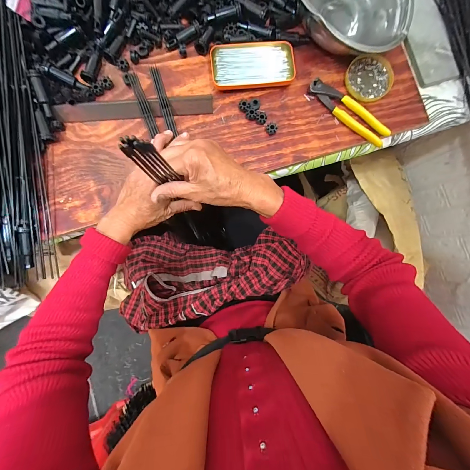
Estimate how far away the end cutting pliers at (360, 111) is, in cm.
42.5
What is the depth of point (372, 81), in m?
0.427
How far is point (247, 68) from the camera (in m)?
0.409
